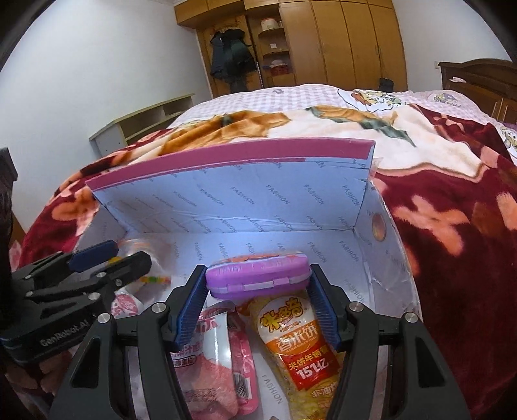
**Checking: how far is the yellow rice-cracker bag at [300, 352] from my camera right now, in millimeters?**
85 millimeters

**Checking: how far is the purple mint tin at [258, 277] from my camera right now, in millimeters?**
97 millimeters

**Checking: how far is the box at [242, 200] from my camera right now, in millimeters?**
155 millimeters

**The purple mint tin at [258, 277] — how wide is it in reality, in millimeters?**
20 millimeters

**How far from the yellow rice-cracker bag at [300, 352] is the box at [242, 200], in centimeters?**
11.4 centimeters

